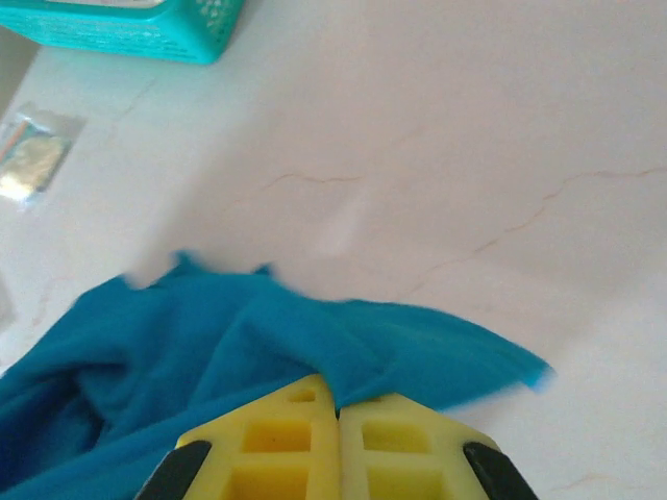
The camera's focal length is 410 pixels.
Prompt: Find the depth of point (466, 196). Use a full sentence.
Response: The camera is separated from point (466, 196) by 32.8 cm.

Prompt: Compute the norm of the vector from point (285, 238) to point (261, 234). Tell me briefly.
Response: Straight-line distance, point (285, 238) to point (261, 234): 2.4 cm.

Prompt: Which lies at the greater depth: point (503, 436) or point (261, 234)? Use a full sentence.
Response: Of the pair point (503, 436) and point (261, 234), the one farther out is point (261, 234).

Prompt: please estimate depth for point (504, 42)
Use a full sentence.
Response: The distance from the camera to point (504, 42) comes out to 35.4 cm.

Prompt: Point (503, 436) to point (466, 196), how far? Use a full sentence.
Response: Point (503, 436) and point (466, 196) are 17.9 cm apart.

